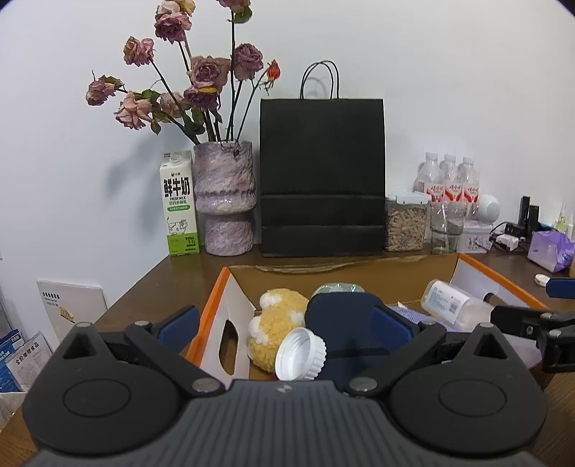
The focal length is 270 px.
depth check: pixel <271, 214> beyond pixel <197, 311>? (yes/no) yes
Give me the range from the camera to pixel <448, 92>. 539 mm
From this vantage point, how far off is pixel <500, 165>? 584 mm
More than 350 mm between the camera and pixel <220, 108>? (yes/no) yes
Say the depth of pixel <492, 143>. 568 mm
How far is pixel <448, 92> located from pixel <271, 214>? 577 mm
